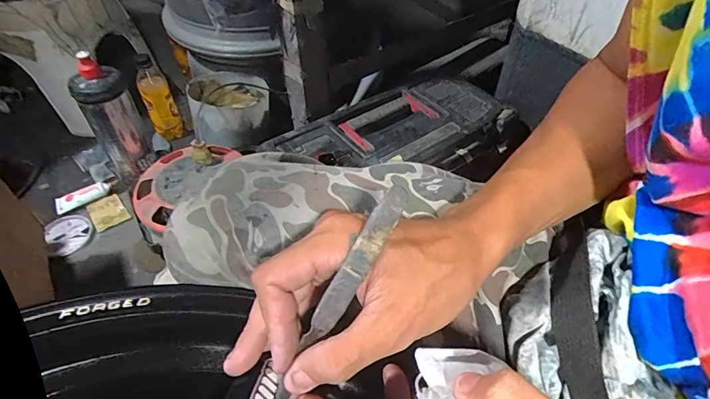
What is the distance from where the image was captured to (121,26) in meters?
0.83

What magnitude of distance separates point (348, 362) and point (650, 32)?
0.796 ft

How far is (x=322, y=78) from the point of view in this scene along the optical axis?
0.68 metres

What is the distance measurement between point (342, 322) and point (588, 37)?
0.55 metres

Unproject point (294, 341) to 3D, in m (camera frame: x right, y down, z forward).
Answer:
(-0.031, 0.074, 0.215)

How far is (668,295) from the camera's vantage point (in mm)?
251

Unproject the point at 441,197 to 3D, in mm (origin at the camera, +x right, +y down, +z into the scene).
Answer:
(64, -1, 306)

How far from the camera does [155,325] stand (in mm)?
272

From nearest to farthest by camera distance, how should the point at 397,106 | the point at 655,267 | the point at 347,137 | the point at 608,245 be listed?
the point at 655,267
the point at 608,245
the point at 347,137
the point at 397,106

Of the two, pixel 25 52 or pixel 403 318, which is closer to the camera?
pixel 403 318

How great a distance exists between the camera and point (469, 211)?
253 millimetres

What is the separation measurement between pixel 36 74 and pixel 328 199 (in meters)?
0.81

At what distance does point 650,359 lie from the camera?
245 mm

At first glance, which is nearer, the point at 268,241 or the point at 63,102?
the point at 268,241

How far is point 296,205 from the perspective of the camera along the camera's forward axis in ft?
0.90

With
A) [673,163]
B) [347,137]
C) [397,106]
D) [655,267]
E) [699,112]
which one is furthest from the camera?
[397,106]

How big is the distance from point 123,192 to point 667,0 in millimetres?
820

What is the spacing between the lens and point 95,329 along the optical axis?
259 millimetres

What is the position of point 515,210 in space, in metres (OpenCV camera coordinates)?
(0.096, 0.007, 0.248)

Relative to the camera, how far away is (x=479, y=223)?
0.795 feet

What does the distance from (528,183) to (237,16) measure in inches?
20.78

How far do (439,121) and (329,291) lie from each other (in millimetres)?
508

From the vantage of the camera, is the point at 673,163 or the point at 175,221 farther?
the point at 175,221
